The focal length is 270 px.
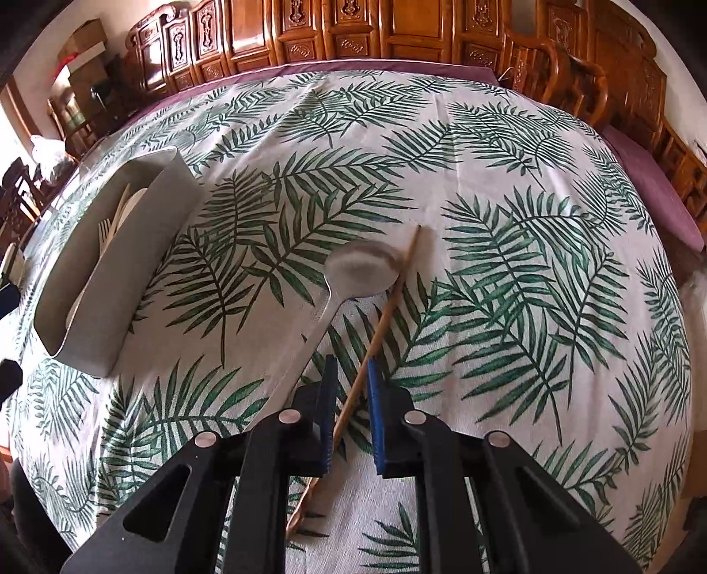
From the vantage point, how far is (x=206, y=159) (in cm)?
25.1

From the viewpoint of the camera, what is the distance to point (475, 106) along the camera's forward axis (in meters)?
0.269

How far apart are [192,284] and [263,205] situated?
0.270 feet

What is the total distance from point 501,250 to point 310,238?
0.133 m

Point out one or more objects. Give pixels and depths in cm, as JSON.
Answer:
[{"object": "grey tray", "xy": [146, 225], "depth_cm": 16.4}, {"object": "metal spoon", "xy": [360, 267], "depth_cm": 16.2}]

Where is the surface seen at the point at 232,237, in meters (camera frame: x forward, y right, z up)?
(0.190, -0.091, 0.046)

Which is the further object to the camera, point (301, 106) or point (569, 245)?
point (301, 106)

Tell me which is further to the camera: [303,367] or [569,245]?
[569,245]

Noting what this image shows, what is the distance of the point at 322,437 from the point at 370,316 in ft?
0.284

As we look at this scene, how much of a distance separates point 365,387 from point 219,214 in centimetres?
18.0

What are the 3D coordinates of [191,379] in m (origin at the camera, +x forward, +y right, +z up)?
(0.143, -0.099, -0.050)

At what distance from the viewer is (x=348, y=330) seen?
149 mm

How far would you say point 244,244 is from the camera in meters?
0.185

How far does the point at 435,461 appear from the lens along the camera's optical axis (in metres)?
0.059

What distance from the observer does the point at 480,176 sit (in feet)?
0.655

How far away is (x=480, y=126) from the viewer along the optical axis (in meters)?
0.241

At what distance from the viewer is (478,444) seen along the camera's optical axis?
0.069 meters

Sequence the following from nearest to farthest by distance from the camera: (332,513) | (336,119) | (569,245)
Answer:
(332,513) → (569,245) → (336,119)
